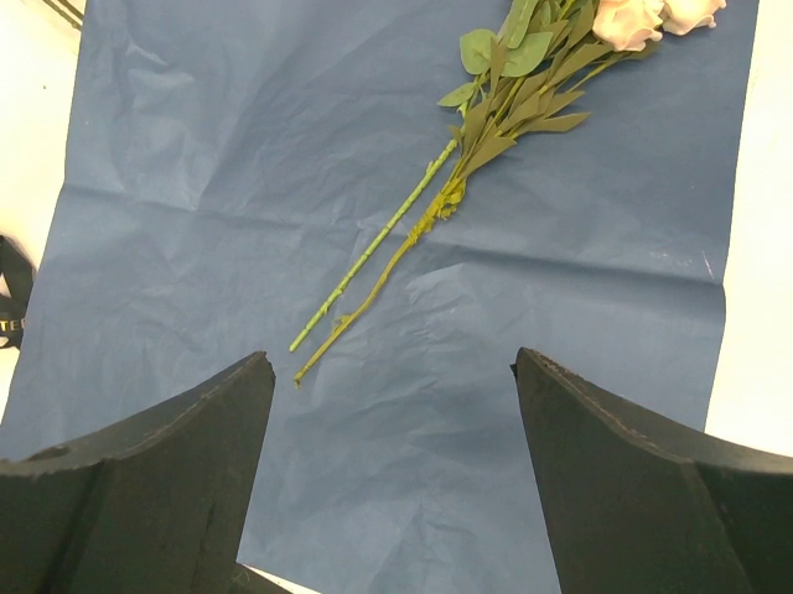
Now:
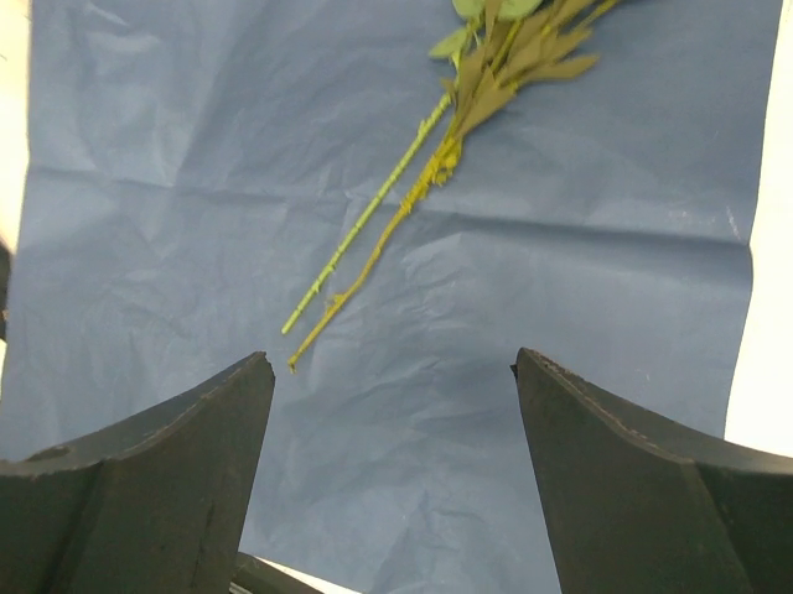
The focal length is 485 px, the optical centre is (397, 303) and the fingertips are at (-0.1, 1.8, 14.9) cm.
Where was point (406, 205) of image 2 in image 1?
[413, 236]
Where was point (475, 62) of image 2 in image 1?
[480, 112]
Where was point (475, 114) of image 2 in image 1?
[478, 158]
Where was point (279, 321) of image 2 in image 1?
[287, 338]
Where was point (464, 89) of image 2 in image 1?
[469, 135]
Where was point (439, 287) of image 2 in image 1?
[439, 313]
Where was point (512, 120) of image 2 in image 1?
[511, 165]
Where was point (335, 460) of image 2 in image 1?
[333, 474]
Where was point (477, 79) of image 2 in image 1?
[482, 127]
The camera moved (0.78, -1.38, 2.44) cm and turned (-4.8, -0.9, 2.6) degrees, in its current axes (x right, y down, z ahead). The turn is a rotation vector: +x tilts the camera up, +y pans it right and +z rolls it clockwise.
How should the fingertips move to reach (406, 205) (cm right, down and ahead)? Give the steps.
Match in image 1: (413, 236)
Lens distortion: small, but there's too little parallax to triangulate reliably
Estimated depth ≈ 33.6 cm
Right of the camera = (x − centre x) × depth ÷ focal length = (406 − 397) × 33.6 ÷ 485 = 0.6 cm
Down from the camera = (y − centre y) × depth ÷ focal length = (205 − 303) × 33.6 ÷ 485 = -6.8 cm
Offset = (right, down, depth) − fingertips = (0.6, -6.8, 33.6) − (-0.1, 1.8, 14.9) = (0.7, -8.6, 18.7) cm
Is that point where the fingertips would close? no
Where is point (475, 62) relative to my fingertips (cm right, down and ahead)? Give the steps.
Match in image 1: (480, 112)
Lens distortion: small
Corrected for the turn = (480, 112) rotated by (4.8, 0.9, -2.6) degrees = (481, 59)
Disparity in x = 481 − 475 = 6 px, too small to triangulate
Estimated depth ≈ 32.1 cm
Right of the camera ≈ 5.2 cm
Down from the camera ≈ -16.1 cm
Offset = (right, down, depth) − fingertips = (5.2, -16.1, 32.1) − (-0.1, 1.8, 14.9) = (5.3, -17.9, 17.2) cm
Is that point where the fingertips would close? no
